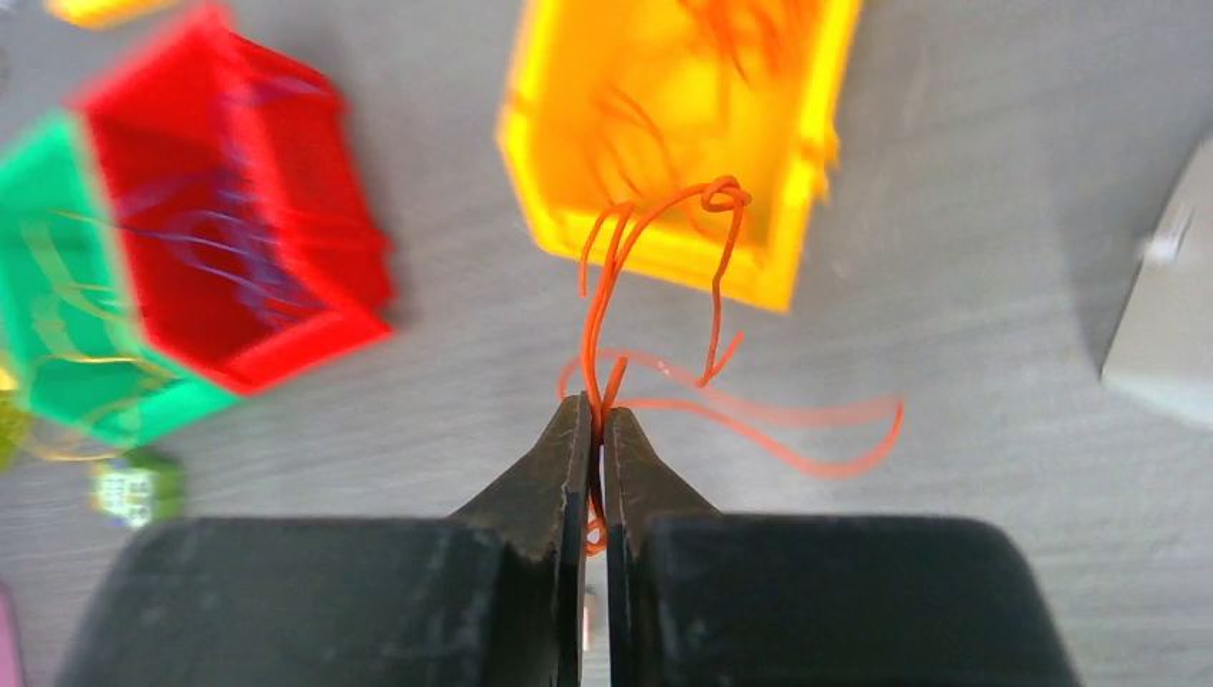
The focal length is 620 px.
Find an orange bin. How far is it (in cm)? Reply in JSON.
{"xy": [671, 93], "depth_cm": 29.8}
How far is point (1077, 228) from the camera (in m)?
0.246
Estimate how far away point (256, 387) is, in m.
0.369
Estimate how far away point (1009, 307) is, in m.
0.257
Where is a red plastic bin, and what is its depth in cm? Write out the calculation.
Position in the image: (208, 96)
Edges: (117, 234), (350, 159)
Span in pixels = √((350 - 117)² + (234 - 159)²) = 245 px
Physical span ≈ 12.9 cm
Depth = focal length · physical span / span in pixels = 620 · 12.9 / 245 = 32.6 cm
